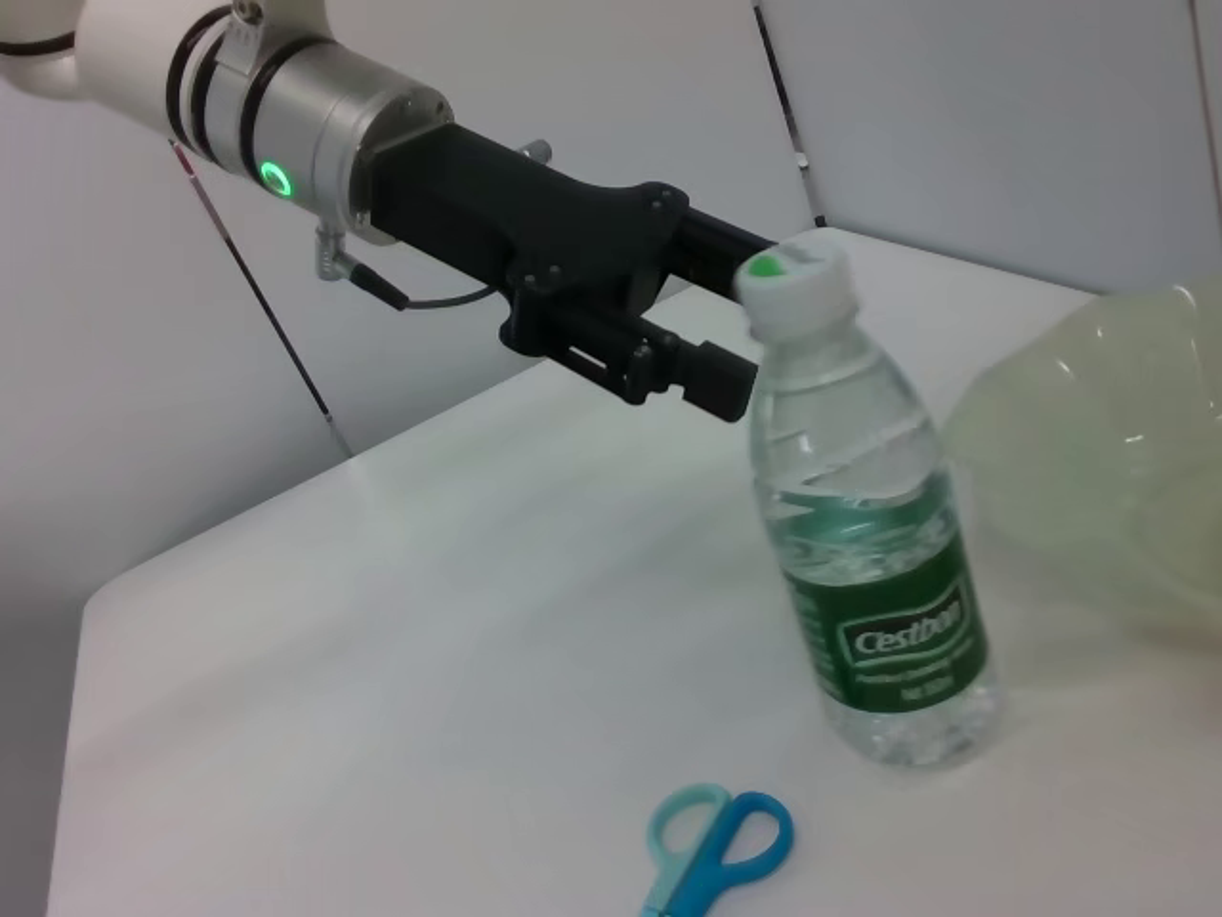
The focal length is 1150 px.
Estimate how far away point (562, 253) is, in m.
0.375
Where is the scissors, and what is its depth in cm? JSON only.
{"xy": [694, 874], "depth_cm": 38.0}
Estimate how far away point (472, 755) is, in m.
0.486
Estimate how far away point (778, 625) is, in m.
0.488
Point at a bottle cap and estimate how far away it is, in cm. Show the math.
Location: (795, 287)
Opposite edges: (743, 305), (848, 270)
Size in the image = sqrt((848 - 743)^2 + (305 - 270)^2) = 111 px
Actual size: about 3.1 cm
Depth = focal length * actual size / size in the image = 1150 * 3.1 / 111 = 32.1 cm
